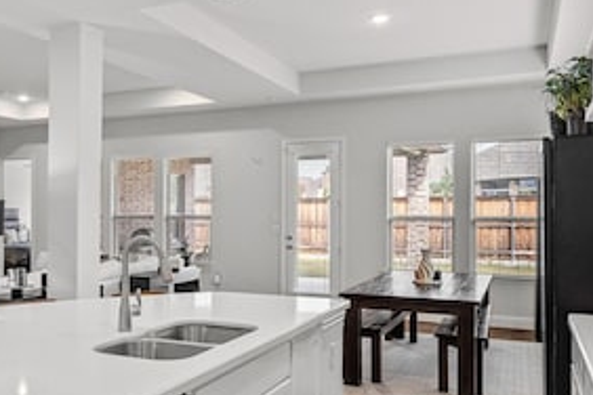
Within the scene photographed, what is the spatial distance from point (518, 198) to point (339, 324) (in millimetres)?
4623

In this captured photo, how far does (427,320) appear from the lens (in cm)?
743

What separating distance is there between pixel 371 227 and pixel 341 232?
1.19ft

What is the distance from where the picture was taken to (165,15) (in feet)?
15.2

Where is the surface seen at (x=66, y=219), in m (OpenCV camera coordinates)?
(-1.69, 0.16, 4.43)

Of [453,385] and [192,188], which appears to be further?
[192,188]

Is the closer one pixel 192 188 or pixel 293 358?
pixel 293 358

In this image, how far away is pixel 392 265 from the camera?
24.8 feet

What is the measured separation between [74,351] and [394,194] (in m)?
6.05

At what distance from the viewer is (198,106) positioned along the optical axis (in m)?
8.04

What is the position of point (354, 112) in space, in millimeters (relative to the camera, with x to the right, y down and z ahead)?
(649, -1009, 7797)

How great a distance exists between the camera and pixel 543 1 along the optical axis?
206 inches

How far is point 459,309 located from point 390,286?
0.97 m

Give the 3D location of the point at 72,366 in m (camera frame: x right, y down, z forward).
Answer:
(-0.63, 0.48, 1.68)

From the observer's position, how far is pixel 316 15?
5427 millimetres

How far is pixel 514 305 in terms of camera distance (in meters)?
7.12

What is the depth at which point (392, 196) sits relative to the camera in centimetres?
761

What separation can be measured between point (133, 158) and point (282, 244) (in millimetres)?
2612

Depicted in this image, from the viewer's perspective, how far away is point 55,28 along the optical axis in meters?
4.54

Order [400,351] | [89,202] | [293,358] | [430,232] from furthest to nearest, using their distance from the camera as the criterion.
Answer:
[430,232], [400,351], [89,202], [293,358]

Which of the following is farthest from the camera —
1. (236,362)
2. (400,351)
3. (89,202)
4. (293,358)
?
(400,351)

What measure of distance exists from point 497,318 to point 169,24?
4.75 m

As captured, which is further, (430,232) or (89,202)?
(430,232)
